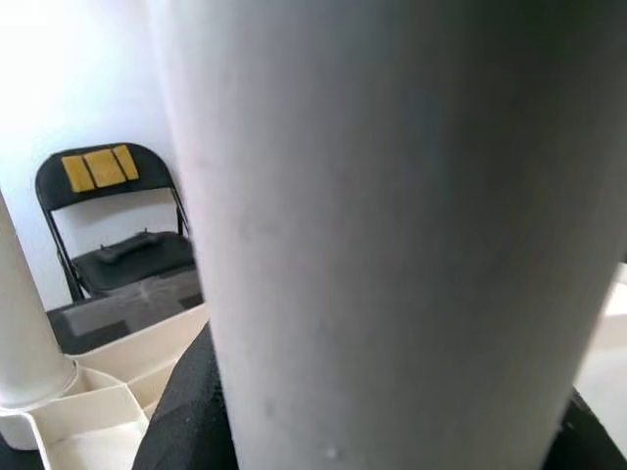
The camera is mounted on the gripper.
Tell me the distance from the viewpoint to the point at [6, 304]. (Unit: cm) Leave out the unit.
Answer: 27.8
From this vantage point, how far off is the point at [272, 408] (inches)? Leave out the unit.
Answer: 2.4
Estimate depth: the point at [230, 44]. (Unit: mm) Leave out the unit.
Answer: 45
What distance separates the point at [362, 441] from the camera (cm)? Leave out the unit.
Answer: 5.9
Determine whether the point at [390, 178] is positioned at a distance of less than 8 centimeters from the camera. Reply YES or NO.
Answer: YES
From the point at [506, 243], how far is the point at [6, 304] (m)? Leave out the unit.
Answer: 0.337
